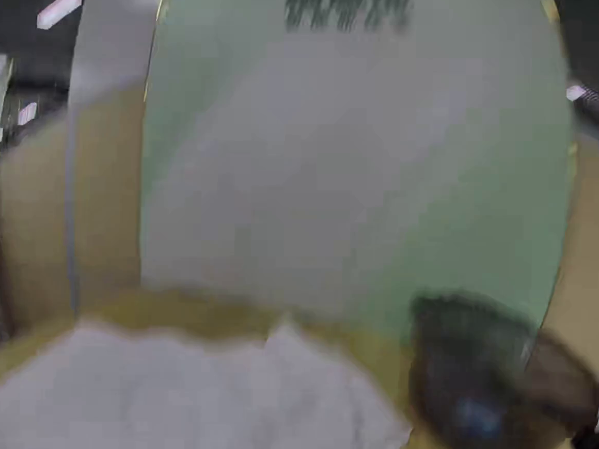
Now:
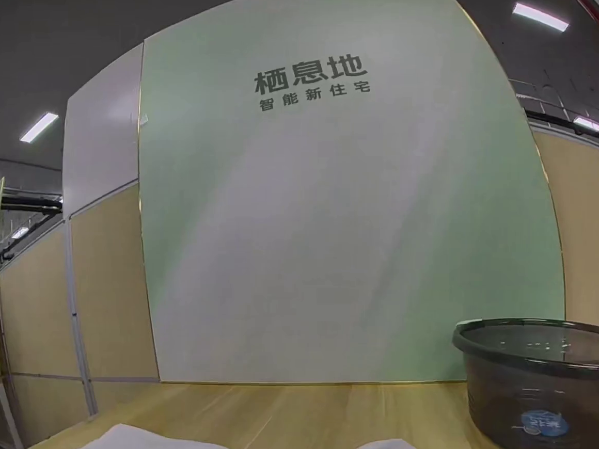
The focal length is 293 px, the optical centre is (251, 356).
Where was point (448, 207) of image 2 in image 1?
[457, 176]
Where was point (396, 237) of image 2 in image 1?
[394, 188]
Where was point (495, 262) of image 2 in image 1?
[490, 245]
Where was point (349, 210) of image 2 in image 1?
[352, 150]
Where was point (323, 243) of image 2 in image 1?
[318, 176]
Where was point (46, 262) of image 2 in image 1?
[46, 154]
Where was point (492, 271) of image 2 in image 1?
[483, 251]
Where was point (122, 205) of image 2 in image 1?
[127, 97]
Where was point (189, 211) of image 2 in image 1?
[192, 120]
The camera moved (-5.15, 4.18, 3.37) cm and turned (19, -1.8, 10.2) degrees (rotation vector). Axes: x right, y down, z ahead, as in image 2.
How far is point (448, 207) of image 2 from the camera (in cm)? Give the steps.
In image 1: (457, 176)
Lens distortion: too large to triangulate
Depth ≈ 49.8 cm
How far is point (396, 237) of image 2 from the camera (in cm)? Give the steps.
In image 1: (394, 188)
Lens distortion: too large to triangulate
Depth ≈ 56.2 cm
